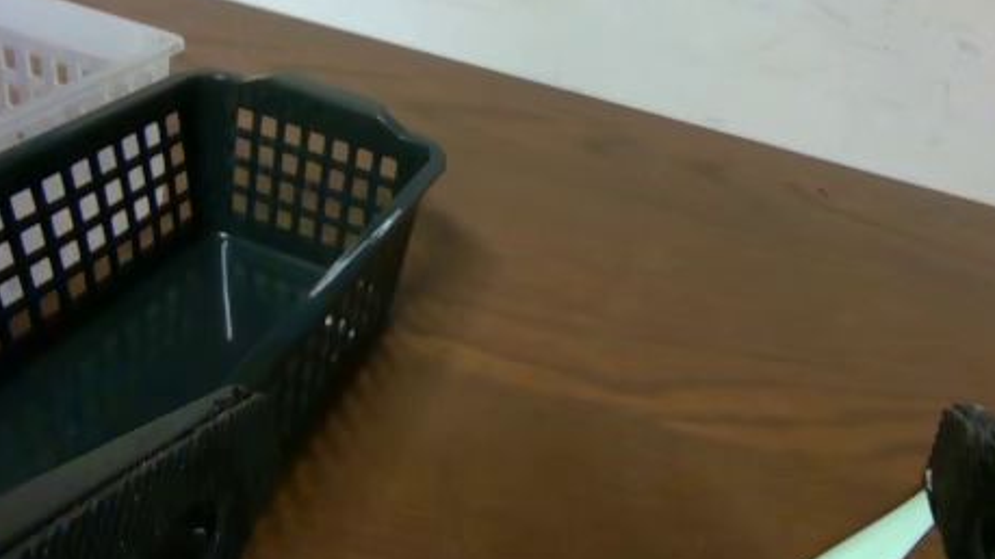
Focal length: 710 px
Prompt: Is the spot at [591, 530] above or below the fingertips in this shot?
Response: Below.

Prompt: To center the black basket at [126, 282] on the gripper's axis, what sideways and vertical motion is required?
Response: Left: 20.6 cm, down: 9.1 cm.

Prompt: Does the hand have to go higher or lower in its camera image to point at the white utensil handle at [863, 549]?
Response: Down.

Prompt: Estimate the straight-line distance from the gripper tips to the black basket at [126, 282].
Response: 29.3 cm.

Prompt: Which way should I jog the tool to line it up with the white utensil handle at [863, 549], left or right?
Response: Right.

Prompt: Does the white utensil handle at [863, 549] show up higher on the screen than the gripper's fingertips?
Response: No.

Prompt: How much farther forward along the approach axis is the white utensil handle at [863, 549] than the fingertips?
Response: 13.4 cm.

